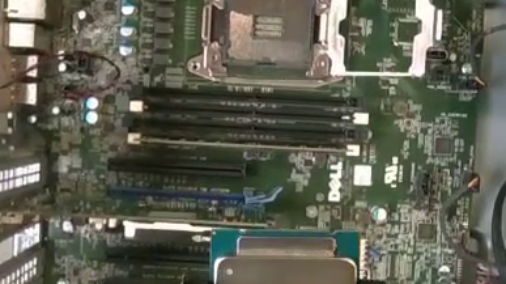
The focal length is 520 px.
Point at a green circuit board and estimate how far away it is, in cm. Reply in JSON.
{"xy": [285, 144], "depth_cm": 34.3}
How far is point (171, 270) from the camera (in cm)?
34.6
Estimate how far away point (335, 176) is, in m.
0.345
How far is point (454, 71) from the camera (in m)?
0.343
